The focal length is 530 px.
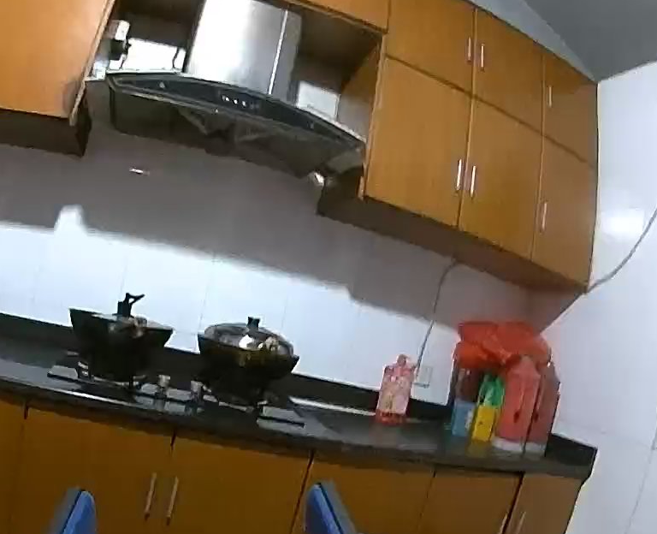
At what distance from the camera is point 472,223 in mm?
1843

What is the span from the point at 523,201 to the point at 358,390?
3.212ft

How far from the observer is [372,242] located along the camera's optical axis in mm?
2098

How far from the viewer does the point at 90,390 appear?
1.19 meters

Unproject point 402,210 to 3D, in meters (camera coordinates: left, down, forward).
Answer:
(-0.249, -0.192, 1.748)

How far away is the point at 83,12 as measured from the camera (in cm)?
138.0

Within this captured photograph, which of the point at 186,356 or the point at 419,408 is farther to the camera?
the point at 419,408

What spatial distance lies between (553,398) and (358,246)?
3.296ft

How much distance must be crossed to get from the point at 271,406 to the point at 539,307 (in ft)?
4.65

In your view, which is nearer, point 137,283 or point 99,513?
point 99,513

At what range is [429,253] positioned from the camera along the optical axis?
86.45 inches

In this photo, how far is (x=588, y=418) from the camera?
1881mm

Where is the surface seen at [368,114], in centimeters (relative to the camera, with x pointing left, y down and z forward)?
(-15.2, -52.3, 176.7)

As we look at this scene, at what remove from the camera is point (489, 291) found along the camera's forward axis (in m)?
2.31

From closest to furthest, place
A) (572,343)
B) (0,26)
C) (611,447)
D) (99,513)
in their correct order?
(99,513), (0,26), (611,447), (572,343)

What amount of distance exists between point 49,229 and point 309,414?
108.8 cm

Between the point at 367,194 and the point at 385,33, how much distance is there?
0.62 metres

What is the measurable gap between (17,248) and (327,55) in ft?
4.50

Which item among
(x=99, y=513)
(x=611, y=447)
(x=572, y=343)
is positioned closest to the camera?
(x=99, y=513)

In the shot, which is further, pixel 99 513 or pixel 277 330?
pixel 277 330

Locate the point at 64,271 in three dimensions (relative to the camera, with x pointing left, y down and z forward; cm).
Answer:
(89.4, -0.5, 165.2)

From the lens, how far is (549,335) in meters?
2.23

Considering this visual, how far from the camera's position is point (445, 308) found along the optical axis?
2.21 meters
